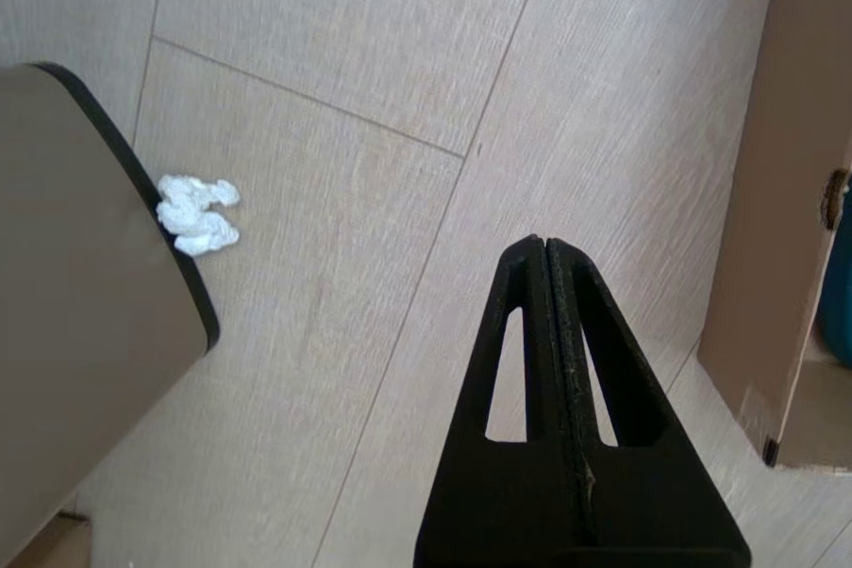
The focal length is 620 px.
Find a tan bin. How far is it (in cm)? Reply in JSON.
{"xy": [29, 315], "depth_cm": 29.2}
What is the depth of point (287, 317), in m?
0.442
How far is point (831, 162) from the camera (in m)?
0.282
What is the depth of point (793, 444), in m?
0.348
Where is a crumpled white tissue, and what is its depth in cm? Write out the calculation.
Location: (197, 214)
Edge pixels: (196, 257), (198, 178)
Apparent size = sqrt((198 - 196)**2 + (257 - 178)**2) = 79 px
Actual size ~ 5.2 cm
Distance from the camera = focal length * actual size / apparent size = 620 * 5.2 / 79 = 40.8 cm
